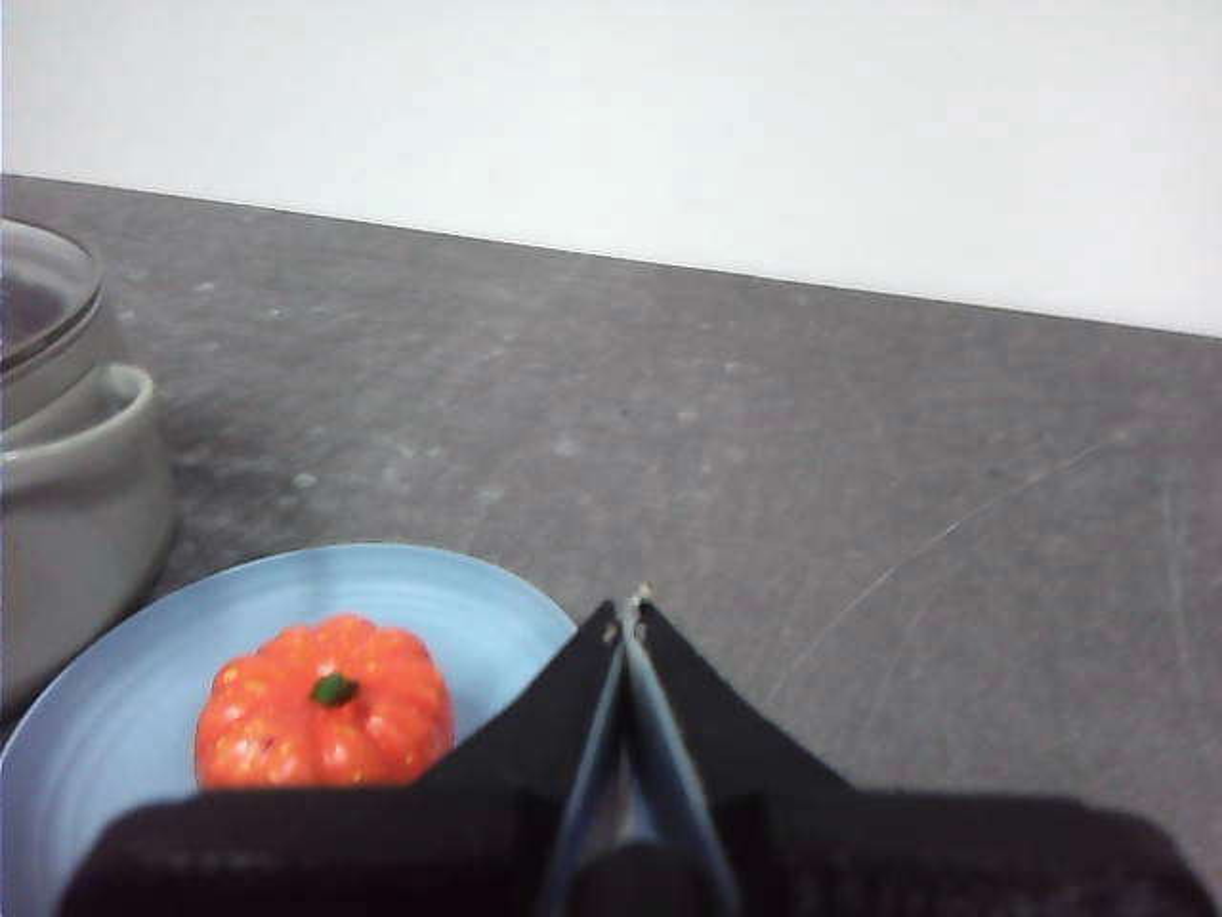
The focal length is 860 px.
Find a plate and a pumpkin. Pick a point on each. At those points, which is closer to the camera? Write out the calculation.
Plate: at (115, 707), depth ≈ 32.2 cm
Pumpkin: at (327, 725), depth ≈ 26.1 cm
Depths: 26.1 < 32.2
Closer: pumpkin
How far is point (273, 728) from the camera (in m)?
0.258
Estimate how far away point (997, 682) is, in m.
0.365
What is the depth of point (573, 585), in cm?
40.6
